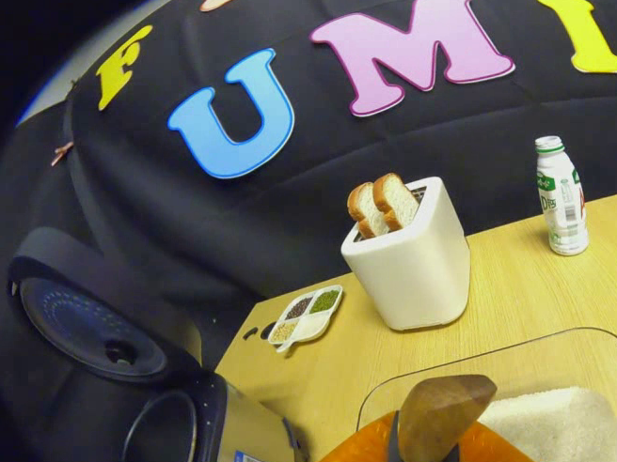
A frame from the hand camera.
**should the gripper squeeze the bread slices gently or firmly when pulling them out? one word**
Gently

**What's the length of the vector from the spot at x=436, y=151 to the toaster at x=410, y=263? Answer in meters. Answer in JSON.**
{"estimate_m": 0.374}

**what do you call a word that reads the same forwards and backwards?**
a palindrome

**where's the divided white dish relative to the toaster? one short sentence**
The divided dish is on the table next to the toaster, to its left.

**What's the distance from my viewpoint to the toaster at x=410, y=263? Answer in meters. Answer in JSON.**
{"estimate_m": 0.327}

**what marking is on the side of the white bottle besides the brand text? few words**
a black-and-white barcode

